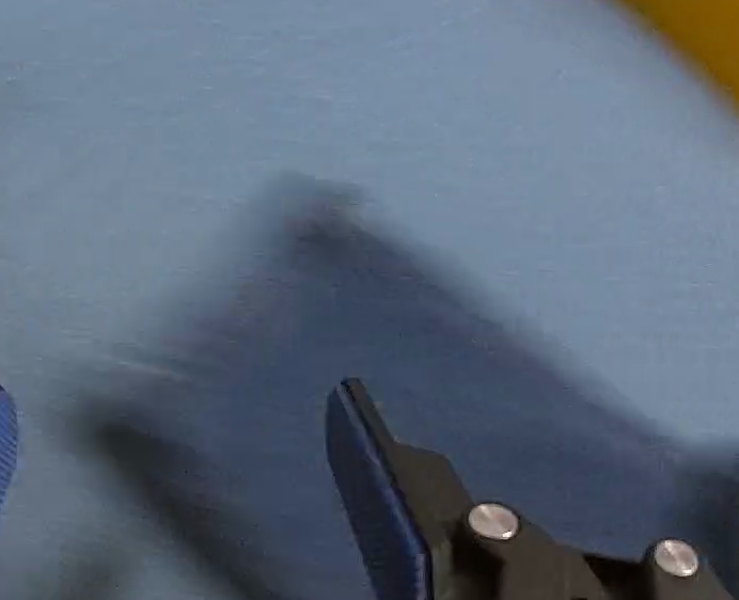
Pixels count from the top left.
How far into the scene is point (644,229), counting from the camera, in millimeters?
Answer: Estimated at 415 mm.
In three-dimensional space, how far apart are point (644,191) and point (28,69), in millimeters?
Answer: 424 mm or so.
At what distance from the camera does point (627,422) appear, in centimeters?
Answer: About 26 cm from the camera.
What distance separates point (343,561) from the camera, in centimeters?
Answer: The camera is 16 cm from point (343,561).
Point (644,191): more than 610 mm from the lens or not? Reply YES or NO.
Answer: NO.
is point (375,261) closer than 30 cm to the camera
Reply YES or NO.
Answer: YES.
